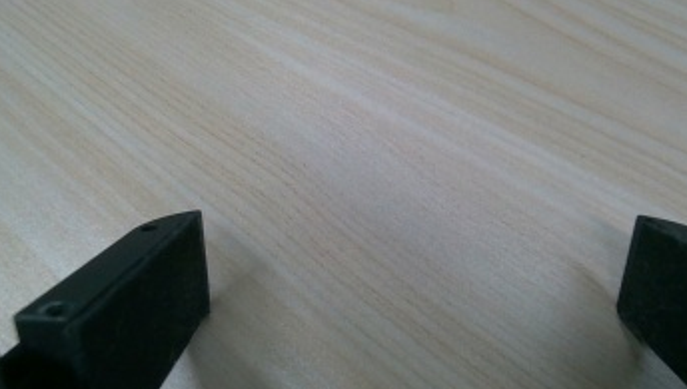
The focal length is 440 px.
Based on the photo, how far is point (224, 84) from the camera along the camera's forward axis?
13.0 centimetres

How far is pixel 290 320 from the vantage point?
9.9cm

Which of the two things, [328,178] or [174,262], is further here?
[328,178]

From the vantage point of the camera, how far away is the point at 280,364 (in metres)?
0.095

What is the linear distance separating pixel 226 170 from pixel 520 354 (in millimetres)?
84

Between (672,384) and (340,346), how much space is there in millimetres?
71

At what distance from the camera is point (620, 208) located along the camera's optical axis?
106 millimetres

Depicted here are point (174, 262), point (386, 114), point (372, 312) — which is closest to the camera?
point (174, 262)

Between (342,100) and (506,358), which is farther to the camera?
(342,100)

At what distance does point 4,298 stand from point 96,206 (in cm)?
2.8

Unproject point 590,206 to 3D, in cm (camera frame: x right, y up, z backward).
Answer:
(6.3, -0.3, -10.7)

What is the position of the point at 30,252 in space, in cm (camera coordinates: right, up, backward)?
(-7.6, -1.4, -10.9)

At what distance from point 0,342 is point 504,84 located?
0.464 feet

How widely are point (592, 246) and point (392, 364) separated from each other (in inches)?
2.21

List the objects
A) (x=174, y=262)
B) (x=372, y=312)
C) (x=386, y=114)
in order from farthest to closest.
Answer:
1. (x=386, y=114)
2. (x=372, y=312)
3. (x=174, y=262)

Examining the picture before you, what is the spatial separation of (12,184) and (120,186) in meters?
0.028

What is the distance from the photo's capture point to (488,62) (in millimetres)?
130

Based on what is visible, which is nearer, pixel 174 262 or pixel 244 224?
pixel 174 262

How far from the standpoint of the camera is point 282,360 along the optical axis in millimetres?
95

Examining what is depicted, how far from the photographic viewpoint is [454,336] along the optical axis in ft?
0.312

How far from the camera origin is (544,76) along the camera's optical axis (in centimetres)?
12.6

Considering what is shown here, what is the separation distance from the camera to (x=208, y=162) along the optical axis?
118 mm

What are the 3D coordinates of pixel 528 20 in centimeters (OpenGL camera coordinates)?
(6.0, 5.6, -13.7)
